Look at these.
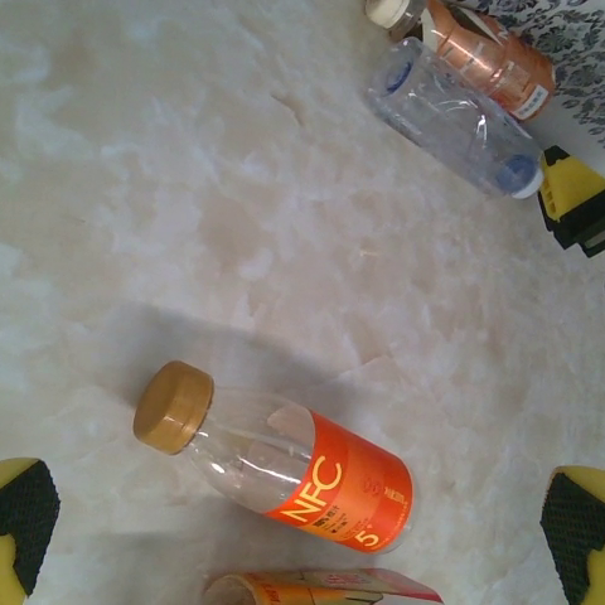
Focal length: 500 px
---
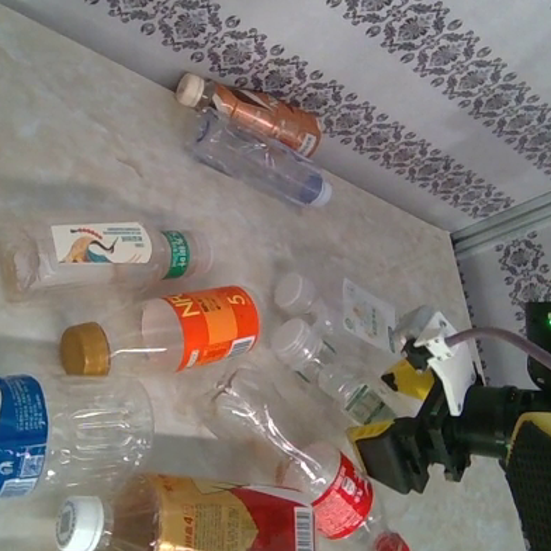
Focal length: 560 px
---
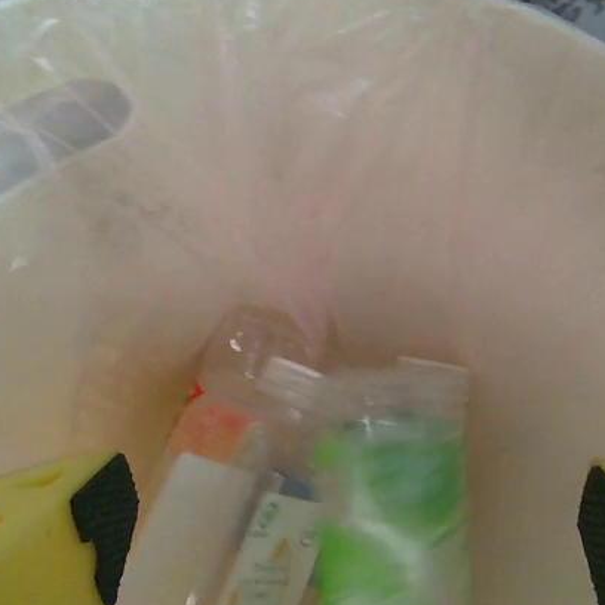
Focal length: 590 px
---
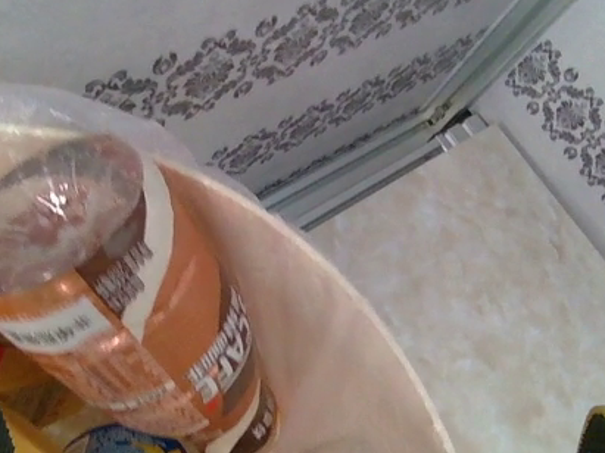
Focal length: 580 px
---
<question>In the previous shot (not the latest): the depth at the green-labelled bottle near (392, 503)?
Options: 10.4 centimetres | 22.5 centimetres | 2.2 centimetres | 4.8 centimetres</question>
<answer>22.5 centimetres</answer>
